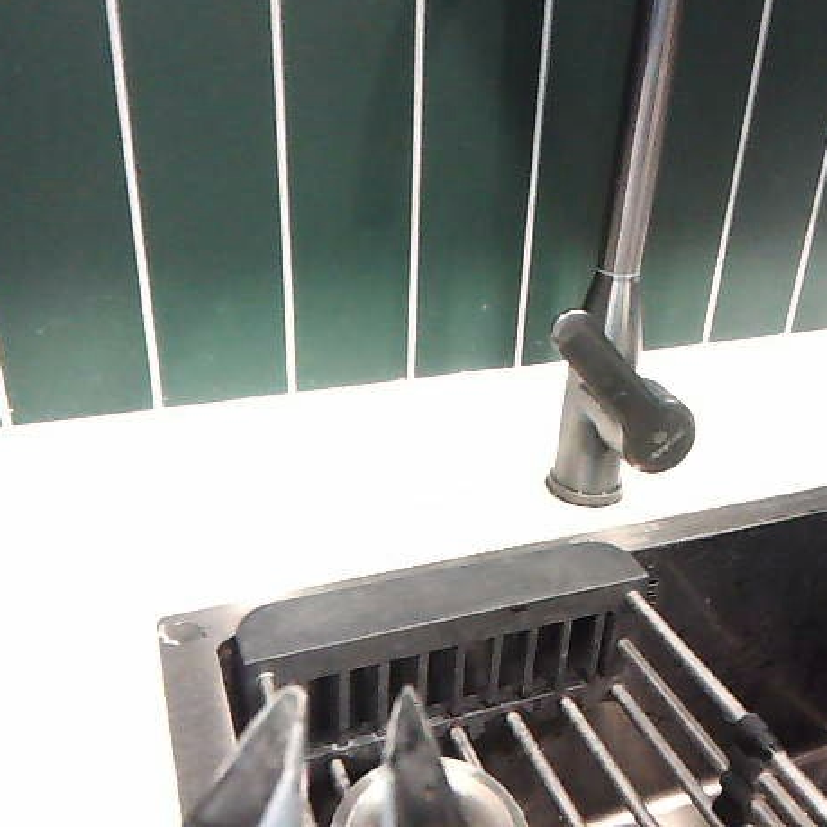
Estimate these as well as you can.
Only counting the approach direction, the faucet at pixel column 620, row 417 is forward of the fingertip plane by 30 centimeters.
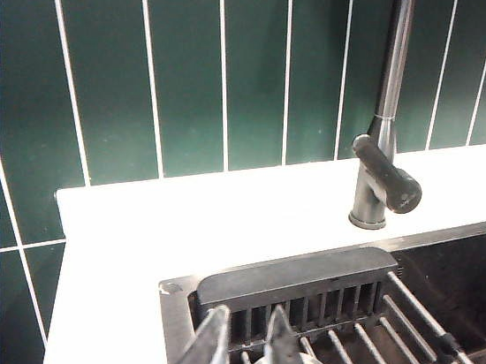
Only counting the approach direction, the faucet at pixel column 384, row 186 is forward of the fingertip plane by 30 centimeters.
